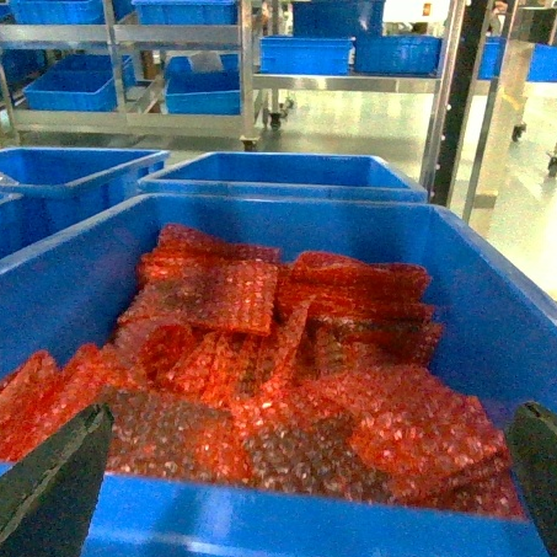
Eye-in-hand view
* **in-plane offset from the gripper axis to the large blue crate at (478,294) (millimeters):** right: 154, down: 112
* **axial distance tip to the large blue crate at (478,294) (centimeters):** 25.8
